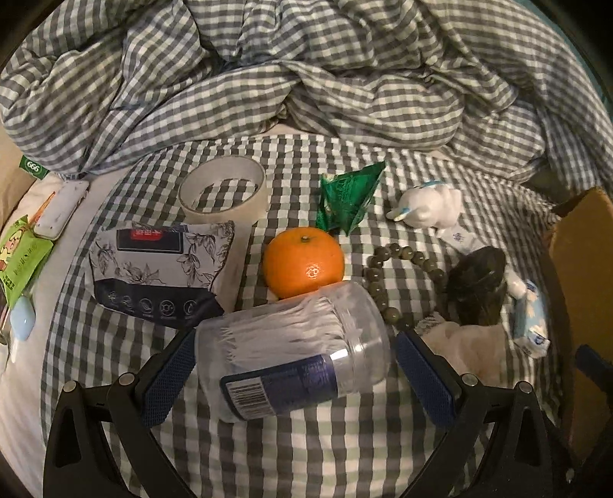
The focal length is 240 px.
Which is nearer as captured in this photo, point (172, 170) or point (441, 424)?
point (441, 424)

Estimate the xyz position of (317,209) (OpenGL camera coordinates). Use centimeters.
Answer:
(1.8, 4.8, -21.0)

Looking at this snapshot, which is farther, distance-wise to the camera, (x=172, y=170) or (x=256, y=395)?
(x=172, y=170)

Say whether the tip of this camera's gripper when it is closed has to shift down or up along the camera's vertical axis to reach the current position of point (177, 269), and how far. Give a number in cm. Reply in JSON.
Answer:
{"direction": "up", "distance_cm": 3.0}

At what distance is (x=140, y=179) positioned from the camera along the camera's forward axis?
0.705 feet

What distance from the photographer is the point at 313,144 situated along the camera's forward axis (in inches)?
9.95

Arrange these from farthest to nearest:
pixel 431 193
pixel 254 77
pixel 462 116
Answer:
pixel 462 116 > pixel 254 77 > pixel 431 193

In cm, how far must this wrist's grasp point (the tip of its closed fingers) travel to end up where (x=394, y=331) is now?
7.5

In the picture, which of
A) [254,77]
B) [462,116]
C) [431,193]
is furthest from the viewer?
[462,116]

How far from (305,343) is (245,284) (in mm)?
88

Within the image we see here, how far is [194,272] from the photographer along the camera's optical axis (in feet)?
0.436

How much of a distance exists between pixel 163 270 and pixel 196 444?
0.387 ft

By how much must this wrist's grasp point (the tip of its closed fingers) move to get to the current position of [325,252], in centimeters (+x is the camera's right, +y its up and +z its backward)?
(1.8, 4.1, -1.7)

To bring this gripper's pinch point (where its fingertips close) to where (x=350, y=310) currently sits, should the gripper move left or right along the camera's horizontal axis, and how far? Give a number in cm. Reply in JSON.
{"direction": "right", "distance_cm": 2.4}

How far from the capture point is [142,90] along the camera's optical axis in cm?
17.8

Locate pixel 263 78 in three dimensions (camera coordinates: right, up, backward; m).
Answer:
(-0.040, 0.216, -0.213)

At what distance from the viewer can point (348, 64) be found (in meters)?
0.210

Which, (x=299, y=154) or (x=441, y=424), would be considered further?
(x=299, y=154)

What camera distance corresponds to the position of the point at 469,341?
11.0cm

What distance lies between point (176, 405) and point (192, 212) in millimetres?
152

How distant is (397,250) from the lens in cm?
18.8

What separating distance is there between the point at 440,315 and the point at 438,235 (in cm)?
8.7

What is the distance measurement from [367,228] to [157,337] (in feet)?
0.633

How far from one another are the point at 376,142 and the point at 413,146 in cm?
5.3

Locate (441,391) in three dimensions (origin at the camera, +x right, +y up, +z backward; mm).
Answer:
(50, -45, -62)

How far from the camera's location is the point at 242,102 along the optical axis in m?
0.227

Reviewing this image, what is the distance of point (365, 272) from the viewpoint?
18.1 centimetres
